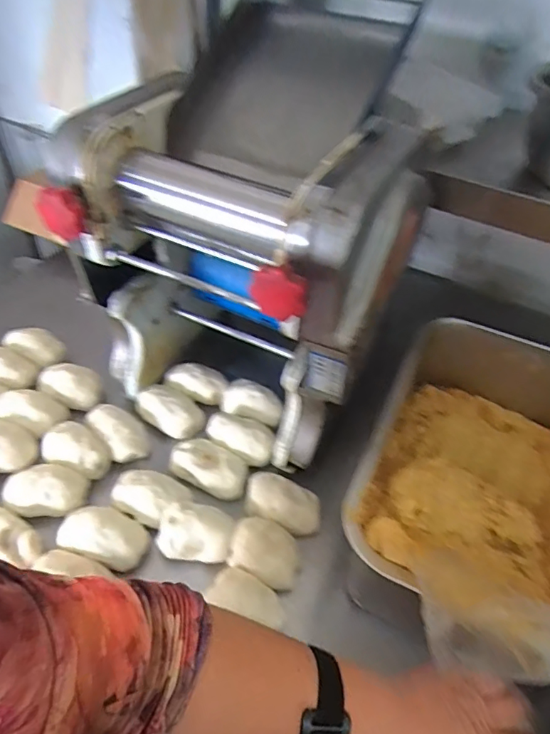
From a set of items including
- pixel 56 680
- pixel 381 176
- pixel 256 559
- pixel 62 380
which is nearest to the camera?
pixel 56 680

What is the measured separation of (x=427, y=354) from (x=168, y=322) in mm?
331

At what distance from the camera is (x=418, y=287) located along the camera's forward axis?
0.873m

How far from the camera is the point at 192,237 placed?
1.550 ft

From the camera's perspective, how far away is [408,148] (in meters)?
0.438

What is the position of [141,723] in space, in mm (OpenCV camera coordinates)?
(-76, 204, 281)

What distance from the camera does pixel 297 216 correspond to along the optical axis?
1.208 ft

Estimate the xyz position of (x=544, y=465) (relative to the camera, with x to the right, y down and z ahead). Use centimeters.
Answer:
(32.0, 11.7, 58.8)

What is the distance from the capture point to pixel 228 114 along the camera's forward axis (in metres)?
0.522

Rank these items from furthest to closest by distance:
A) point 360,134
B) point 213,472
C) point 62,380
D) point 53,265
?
point 53,265 > point 62,380 > point 213,472 > point 360,134

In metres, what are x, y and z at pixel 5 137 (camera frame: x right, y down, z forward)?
(-0.653, -0.554, 1.210)

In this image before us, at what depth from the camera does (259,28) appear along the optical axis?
0.560 metres

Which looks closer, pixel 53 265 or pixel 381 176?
pixel 381 176

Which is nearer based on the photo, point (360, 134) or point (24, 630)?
point (24, 630)

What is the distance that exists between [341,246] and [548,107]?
0.325 metres

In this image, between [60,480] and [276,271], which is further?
[60,480]

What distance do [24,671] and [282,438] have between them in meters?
0.377

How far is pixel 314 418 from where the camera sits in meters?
0.545

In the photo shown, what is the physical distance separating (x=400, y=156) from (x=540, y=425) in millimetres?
402

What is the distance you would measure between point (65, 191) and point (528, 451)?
1.879 feet

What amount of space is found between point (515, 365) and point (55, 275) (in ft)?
2.413

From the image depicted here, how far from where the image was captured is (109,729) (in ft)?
0.842

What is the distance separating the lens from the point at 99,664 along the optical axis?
0.821ft
